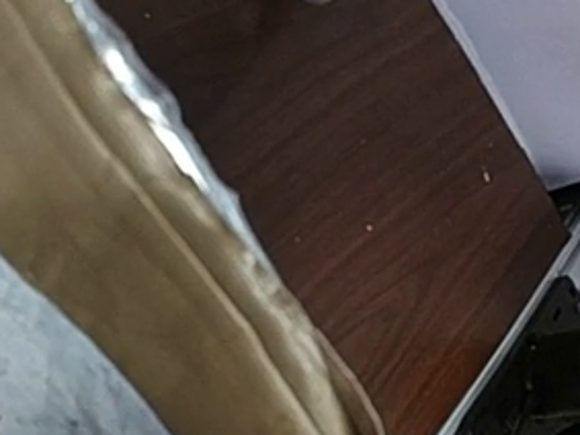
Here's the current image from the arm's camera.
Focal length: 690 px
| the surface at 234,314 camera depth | 0.082 meters |
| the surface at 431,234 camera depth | 0.512 meters |
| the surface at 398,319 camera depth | 0.473 meters |
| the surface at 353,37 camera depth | 0.515 meters |
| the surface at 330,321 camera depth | 0.440 meters |
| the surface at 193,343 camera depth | 0.085 meters |
